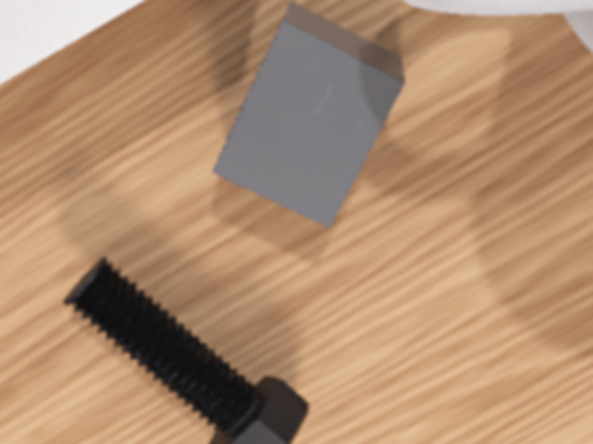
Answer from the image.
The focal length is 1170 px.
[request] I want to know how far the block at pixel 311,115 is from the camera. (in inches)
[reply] 10.1 in.
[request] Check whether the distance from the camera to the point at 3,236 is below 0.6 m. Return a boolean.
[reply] True
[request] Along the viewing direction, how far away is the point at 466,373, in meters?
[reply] 0.306 m.
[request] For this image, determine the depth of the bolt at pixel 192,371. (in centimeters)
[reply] 29.0 cm.
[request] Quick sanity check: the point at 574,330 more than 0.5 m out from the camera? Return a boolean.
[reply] False
